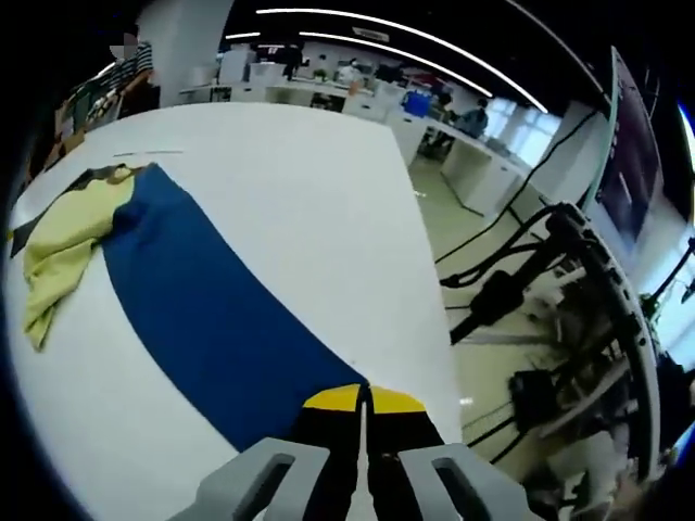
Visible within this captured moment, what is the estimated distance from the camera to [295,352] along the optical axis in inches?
5.46

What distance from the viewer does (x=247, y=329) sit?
13.8 centimetres

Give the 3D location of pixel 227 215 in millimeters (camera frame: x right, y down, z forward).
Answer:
(-137, -67, 208)

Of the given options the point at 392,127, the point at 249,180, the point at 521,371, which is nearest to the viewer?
the point at 249,180

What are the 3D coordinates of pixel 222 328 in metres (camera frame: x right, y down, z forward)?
(-0.091, 0.033, 0.132)

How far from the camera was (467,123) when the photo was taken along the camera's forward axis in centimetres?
256.0

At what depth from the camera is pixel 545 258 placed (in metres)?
0.290

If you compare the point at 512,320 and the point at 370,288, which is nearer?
the point at 370,288

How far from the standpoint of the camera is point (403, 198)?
324mm

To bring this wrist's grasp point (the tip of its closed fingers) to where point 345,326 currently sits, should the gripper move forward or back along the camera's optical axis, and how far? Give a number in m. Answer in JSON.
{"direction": "forward", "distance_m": 0.045}

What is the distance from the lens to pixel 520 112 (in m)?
2.726

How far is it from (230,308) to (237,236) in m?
0.085

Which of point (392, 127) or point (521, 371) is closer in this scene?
point (521, 371)

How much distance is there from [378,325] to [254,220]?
15.9cm

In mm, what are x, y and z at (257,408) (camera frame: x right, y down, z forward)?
(-58, 75, 110)

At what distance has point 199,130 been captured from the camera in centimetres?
33.8

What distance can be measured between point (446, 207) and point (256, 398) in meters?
2.333

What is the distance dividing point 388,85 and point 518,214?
8.659ft

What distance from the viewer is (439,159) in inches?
130.67

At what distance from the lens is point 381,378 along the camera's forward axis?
15.4 centimetres

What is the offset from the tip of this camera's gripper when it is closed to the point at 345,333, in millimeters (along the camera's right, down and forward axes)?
(-21, -14, 41)

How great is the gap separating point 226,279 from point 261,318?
45 mm

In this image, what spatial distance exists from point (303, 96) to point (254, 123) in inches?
134.76

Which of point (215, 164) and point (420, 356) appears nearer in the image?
point (420, 356)

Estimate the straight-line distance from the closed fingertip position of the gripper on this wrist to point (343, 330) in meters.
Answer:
0.050

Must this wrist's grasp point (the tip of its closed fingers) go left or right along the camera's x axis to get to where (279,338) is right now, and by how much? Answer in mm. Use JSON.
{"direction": "left", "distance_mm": 63}

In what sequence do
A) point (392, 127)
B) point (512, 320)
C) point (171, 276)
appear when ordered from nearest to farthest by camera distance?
point (171, 276)
point (512, 320)
point (392, 127)
